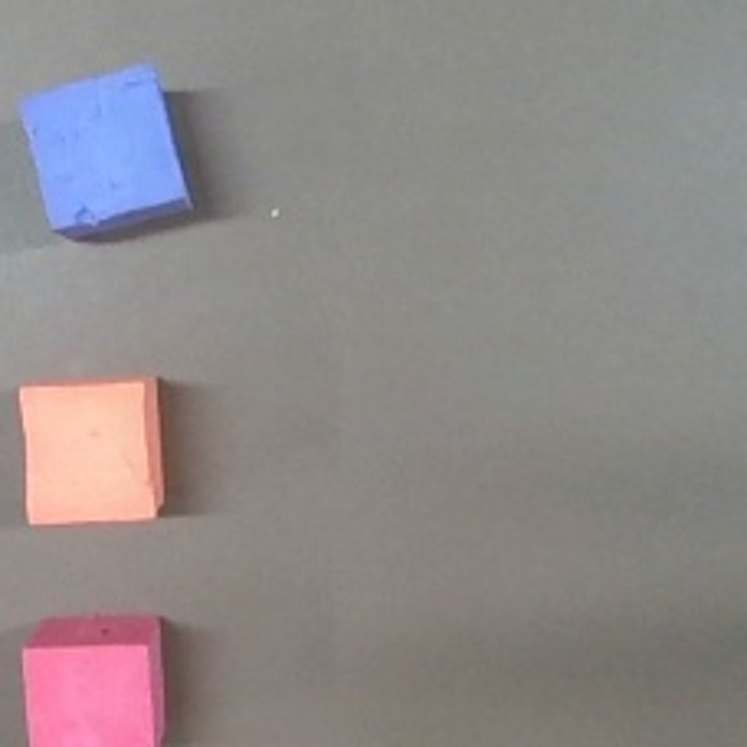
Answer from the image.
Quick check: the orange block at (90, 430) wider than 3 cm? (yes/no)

yes

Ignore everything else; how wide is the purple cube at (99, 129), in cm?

6.2 cm

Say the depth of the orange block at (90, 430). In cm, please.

57.4 cm

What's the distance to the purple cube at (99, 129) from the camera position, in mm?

552 mm

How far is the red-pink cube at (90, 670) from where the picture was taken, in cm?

59.4 cm

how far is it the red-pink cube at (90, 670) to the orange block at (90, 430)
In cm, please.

11.2 cm

